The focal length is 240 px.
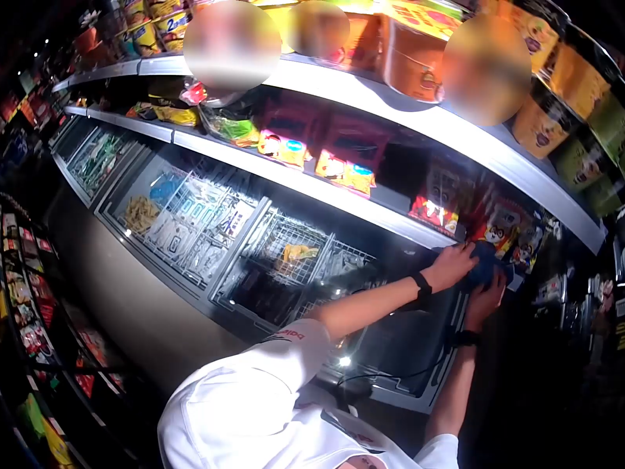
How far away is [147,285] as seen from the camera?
1431mm

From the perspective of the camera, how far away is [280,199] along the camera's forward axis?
111.8 cm

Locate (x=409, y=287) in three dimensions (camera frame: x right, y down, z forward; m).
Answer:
(0.188, 0.104, 0.432)

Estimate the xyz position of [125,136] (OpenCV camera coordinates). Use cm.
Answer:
(-161.0, -82.8, 146.5)

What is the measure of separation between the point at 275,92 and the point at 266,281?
2.674 ft

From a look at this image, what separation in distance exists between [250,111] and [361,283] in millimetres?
824

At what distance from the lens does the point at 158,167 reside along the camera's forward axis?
125.9 cm

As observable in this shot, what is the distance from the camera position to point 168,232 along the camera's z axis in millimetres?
1120

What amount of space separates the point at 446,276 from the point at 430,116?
31.3 centimetres

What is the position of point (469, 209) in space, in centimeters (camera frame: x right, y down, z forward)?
(40.1, -6.3, 52.0)

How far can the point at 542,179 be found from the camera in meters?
0.242

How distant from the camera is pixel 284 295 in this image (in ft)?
3.394

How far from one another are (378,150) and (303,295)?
2.165ft

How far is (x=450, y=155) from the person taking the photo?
51.3 cm

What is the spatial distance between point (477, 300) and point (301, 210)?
0.844m

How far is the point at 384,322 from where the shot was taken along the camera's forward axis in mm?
1112

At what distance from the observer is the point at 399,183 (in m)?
0.548

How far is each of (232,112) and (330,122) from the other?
23.8 cm
